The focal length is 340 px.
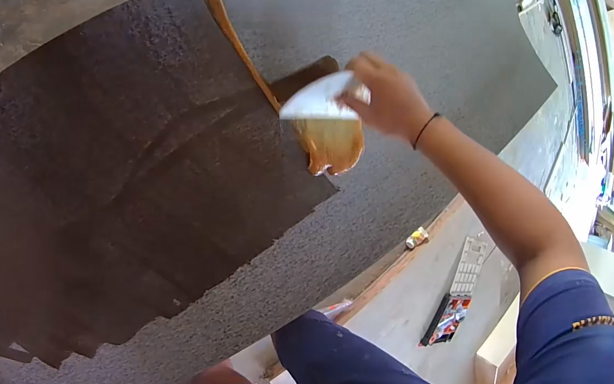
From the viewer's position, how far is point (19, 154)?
260mm

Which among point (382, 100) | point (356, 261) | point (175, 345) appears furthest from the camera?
point (356, 261)

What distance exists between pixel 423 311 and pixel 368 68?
150.8 centimetres

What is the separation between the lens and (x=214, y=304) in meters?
0.468

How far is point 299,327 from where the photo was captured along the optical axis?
0.591 metres

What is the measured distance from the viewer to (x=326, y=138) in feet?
1.648

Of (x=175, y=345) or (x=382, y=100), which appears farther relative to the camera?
(x=175, y=345)

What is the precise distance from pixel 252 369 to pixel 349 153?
3.515ft

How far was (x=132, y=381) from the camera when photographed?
1.377 feet

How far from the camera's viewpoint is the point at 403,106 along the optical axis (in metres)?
0.376

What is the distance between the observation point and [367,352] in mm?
517

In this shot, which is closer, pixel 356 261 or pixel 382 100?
pixel 382 100

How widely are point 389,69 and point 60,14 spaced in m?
0.822

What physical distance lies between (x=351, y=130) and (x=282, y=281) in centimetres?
25.8

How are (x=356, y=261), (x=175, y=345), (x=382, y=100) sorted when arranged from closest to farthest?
(x=382, y=100) → (x=175, y=345) → (x=356, y=261)

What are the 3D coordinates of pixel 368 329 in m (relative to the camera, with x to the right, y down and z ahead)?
(0.296, 0.609, 1.407)

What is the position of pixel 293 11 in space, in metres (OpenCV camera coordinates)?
(-0.009, -0.240, 0.406)

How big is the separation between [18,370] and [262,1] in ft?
2.174

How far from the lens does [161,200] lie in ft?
1.310

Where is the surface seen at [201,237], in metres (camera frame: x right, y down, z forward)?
(-0.141, 0.063, 0.439)

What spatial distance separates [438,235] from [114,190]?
143.4cm

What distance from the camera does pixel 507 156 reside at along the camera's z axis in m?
1.868
